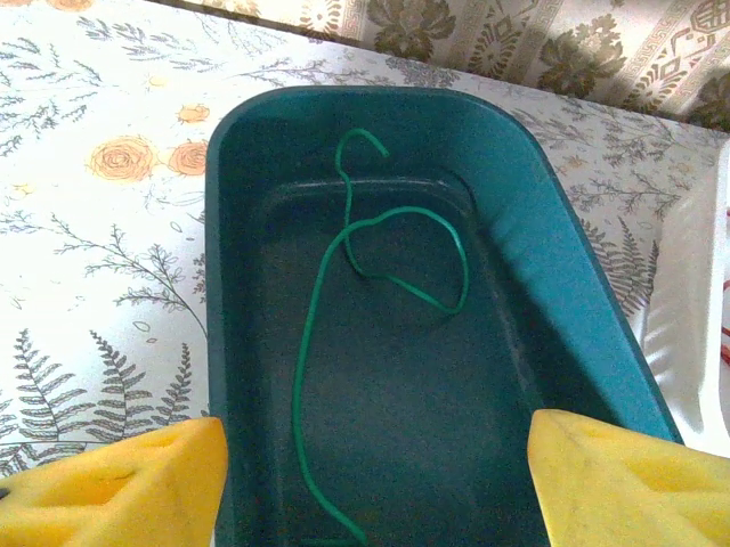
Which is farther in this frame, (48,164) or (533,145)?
(48,164)

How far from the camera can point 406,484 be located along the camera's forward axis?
0.197 m

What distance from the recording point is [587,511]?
7.0 centimetres

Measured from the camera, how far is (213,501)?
88 mm

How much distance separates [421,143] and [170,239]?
150mm

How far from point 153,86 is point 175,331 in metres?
0.177

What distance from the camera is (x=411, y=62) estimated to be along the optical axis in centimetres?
35.2

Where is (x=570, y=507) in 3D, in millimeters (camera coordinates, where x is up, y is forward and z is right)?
(-40, 75, 35)

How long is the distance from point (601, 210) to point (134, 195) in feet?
0.984

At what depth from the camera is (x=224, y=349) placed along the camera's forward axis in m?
0.148

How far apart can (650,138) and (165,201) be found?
0.366 m

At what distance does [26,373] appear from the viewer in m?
0.195

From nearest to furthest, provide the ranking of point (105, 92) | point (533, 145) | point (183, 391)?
point (183, 391) → point (533, 145) → point (105, 92)

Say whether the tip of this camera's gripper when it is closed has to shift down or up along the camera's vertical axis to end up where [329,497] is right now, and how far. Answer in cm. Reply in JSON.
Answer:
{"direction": "down", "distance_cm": 6.1}

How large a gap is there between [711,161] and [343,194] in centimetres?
30.7

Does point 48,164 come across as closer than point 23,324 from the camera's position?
No

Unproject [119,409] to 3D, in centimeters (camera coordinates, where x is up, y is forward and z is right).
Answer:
(-6.0, 19.5, -11.1)

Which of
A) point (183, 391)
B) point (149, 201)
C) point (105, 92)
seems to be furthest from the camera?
point (105, 92)

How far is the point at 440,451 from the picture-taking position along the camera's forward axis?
0.206 meters

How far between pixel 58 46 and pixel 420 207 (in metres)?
0.269

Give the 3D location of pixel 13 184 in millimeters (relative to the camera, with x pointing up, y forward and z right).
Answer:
(49, 240, -194)

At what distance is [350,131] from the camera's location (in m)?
0.240

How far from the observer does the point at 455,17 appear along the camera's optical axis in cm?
33.7

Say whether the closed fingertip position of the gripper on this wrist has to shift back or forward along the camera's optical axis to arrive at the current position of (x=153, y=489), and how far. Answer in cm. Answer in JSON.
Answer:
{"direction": "back", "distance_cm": 2.8}

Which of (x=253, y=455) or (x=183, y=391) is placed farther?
(x=183, y=391)

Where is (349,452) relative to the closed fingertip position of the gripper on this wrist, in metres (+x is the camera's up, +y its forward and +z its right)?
(-0.046, 0.105, -0.010)

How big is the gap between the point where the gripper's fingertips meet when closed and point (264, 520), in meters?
0.112
